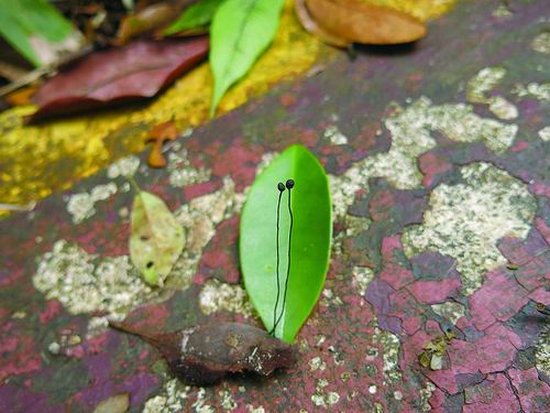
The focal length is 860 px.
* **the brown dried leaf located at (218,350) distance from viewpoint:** 210 mm
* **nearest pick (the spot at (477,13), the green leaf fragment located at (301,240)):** The green leaf fragment located at (301,240)
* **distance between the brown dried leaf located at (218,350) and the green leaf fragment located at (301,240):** 36 mm
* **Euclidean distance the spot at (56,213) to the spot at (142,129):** 39 mm
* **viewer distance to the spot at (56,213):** 254 mm
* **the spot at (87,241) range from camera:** 245 mm
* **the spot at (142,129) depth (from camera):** 272 mm
